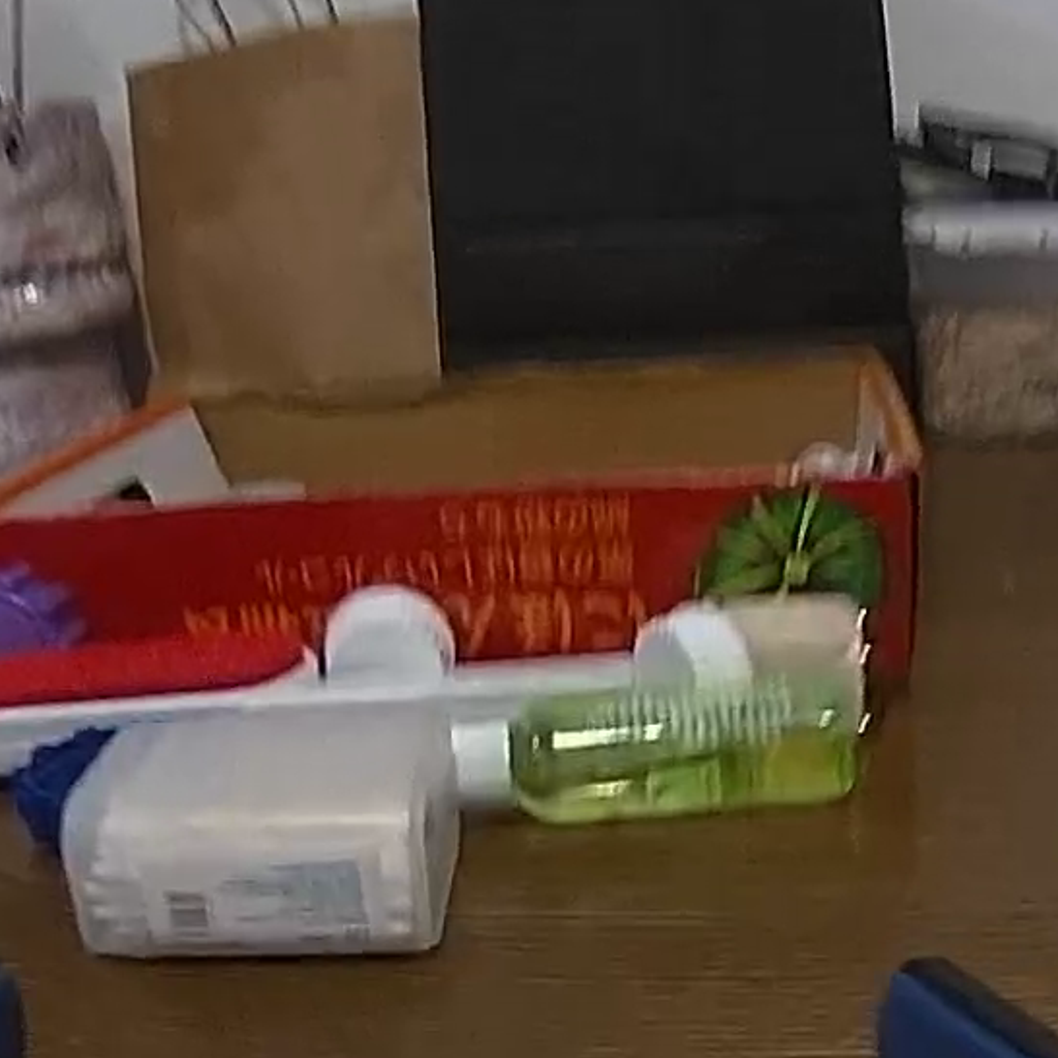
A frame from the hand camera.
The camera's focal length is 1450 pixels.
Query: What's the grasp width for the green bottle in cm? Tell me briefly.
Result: Measured across, the green bottle comes to 3.4 centimetres.
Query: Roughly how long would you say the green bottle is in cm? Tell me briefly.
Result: Lengthwise, the green bottle comes in at around 9.2 centimetres.
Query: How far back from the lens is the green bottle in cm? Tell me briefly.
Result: From where the picture was taken, the green bottle is about 36.7 centimetres away.
